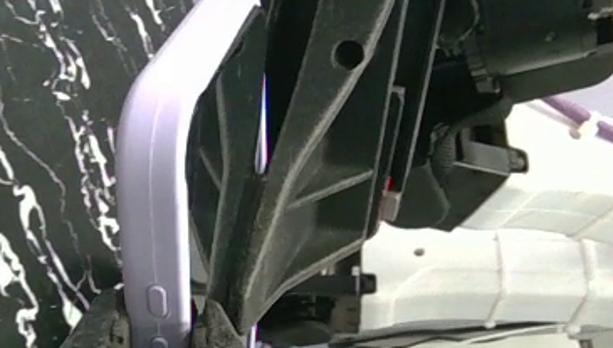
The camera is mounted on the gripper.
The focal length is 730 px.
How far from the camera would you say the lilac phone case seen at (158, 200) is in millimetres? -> 116 mm
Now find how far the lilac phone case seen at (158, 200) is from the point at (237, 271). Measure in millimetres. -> 63 mm
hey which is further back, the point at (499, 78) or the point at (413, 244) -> The point at (413, 244)
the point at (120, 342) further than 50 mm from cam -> Yes
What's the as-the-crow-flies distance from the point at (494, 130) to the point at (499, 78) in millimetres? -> 51 mm
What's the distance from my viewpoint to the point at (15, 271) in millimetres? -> 389 mm
